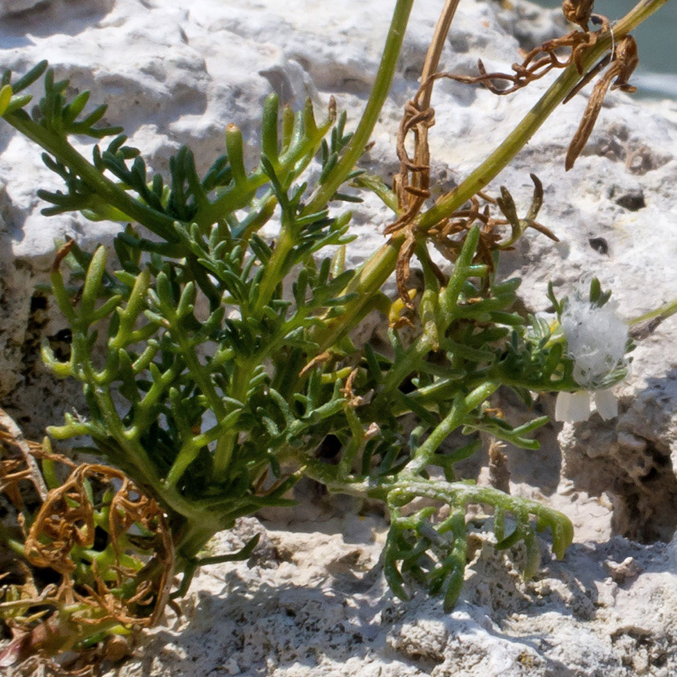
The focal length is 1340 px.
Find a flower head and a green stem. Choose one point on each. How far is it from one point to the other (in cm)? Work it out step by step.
Flower head: at (592, 356), depth: about 26.9 cm
Green stem: at (450, 425), depth: about 26.3 cm
Gap across the image: about 3.3 cm
Depth gap = 26.9 - 26.3 = 0.6 cm
Straight-line distance = sqrt(gap across the image^2 + depth gap^2) = sqrt(3.3^2 + 0.6^2) = 3.4 cm
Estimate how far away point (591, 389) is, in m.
0.272
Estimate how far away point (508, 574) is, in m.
0.271
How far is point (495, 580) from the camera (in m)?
0.268
